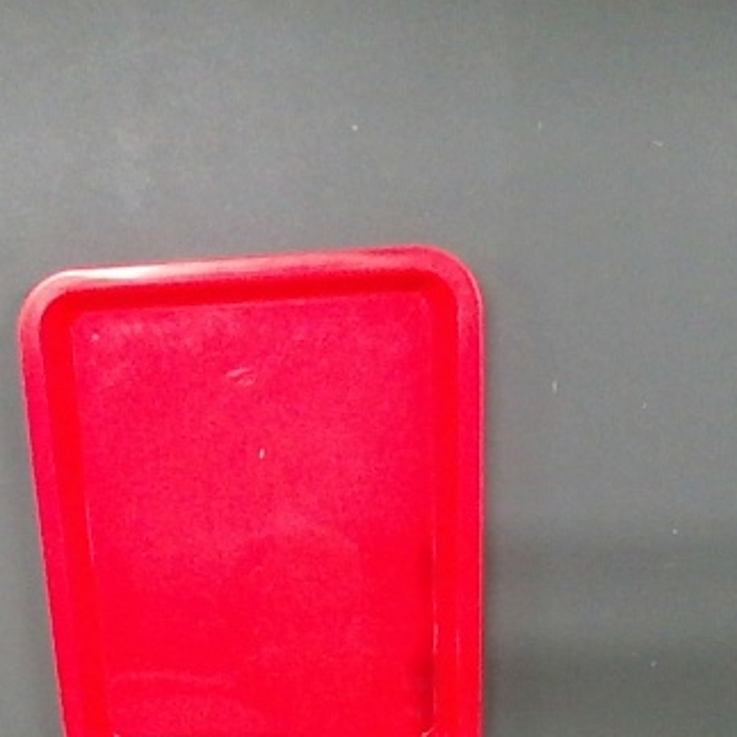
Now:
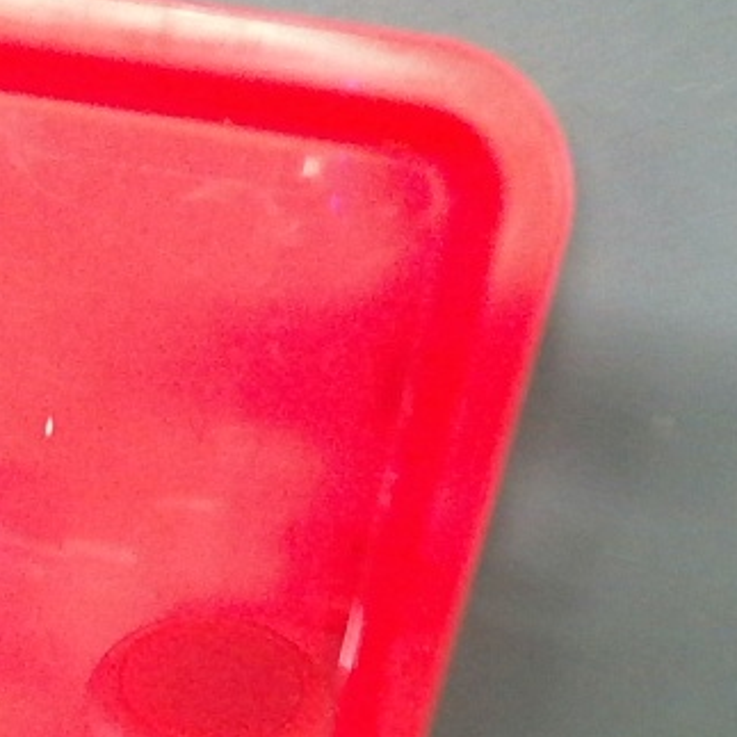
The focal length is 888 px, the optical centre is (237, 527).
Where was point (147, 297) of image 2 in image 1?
[301, 380]
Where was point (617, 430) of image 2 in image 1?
[533, 394]
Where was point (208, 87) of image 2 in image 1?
[318, 283]
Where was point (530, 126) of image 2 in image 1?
[457, 270]
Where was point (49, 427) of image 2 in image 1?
[260, 454]
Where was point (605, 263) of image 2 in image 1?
[505, 320]
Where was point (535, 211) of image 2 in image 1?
[467, 302]
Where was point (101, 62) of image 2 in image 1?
[272, 282]
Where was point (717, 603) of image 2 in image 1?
[609, 469]
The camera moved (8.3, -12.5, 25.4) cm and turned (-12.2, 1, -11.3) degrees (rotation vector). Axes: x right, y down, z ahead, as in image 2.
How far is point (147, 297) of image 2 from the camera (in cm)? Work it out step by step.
In image 1: (301, 380)
Lens distortion: small
Corrected for the turn = (301, 380) rotated by (12.2, -1, 11.3) degrees = (337, 192)
Parallax in x = 337 - 147 = 190 px
Pixels from centre = 337 - 237 = 100 px
Depth = (focal length * move right - pixels from centre * move ahead) / parallax = (888 * 8.3 - 100 * 25.4) / 190 = (7370.4 - 2540) / 190 = 4830.4 / 190 = 25.4 cm
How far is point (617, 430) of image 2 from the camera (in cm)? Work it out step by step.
In image 1: (533, 394)
Lens distortion: small
Corrected for the turn = (533, 394) rotated by (12.2, -1, 11.3) degrees = (570, 258)
Parallax in y = 258 - 430 = -172 px
Pixels from centre = 258 - 527 = -269 px
Depth = (focal length * move down - pixels from centre * move ahead) / parallax = (888 * (-12.5) - (-269) * 25.4) / (-172) = (-11100 - (-6832.6)) / (-172) = -4267.4 / (-172) = 24.8 cm
